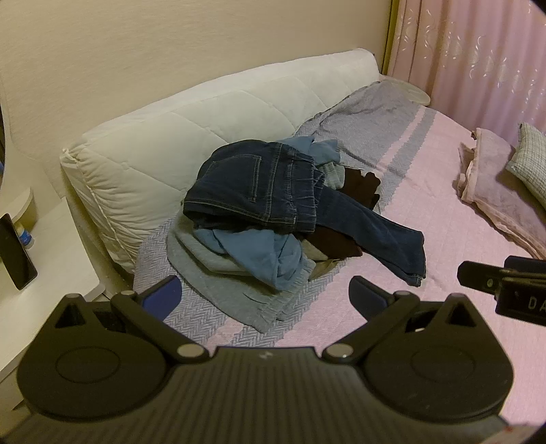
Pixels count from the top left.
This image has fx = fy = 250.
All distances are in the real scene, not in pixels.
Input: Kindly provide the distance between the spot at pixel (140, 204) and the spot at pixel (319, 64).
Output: About 87.1cm.
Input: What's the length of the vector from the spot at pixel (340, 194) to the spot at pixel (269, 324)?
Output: Close to 35.5cm.
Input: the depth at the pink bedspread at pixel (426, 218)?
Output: That's 66.6cm.
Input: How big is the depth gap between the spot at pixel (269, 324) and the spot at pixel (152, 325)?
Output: I'd say 38.6cm.
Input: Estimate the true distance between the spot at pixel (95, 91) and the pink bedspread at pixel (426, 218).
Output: About 100.3cm apart.
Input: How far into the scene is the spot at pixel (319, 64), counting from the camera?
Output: That's 90.0cm.
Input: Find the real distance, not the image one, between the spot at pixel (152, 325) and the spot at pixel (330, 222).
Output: I'd say 54.0cm.
